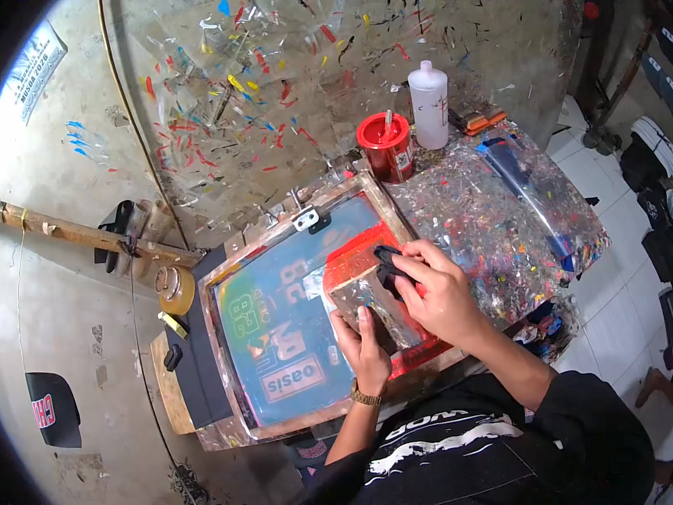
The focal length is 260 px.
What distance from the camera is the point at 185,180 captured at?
1.809ft

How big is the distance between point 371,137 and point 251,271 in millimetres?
453

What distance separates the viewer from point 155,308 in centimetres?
88.1

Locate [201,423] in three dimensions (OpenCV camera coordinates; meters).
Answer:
(-0.428, 0.506, 0.584)

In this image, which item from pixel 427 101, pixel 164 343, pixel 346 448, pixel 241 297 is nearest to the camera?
pixel 346 448

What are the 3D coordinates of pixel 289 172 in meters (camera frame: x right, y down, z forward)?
(-0.131, -0.214, 0.673)

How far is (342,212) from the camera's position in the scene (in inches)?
24.50

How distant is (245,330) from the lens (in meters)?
0.614

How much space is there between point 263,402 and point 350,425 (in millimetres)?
297

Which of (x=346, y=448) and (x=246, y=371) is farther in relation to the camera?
(x=246, y=371)

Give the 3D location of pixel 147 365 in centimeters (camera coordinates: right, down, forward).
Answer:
(-74.2, 41.9, 73.0)

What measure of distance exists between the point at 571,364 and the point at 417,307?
1114mm

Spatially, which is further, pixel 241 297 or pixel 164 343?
pixel 164 343

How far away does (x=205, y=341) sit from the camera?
65.0 cm

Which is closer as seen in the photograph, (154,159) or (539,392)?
(539,392)

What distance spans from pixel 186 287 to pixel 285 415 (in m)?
0.484

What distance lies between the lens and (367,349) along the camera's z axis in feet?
1.041

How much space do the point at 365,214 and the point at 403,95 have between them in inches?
12.92

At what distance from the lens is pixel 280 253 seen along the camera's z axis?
0.645m

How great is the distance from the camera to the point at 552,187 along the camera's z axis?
0.442 m

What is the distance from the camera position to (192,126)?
443 mm

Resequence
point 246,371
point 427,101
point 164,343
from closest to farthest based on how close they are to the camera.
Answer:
point 427,101
point 246,371
point 164,343

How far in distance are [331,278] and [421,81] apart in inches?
18.23
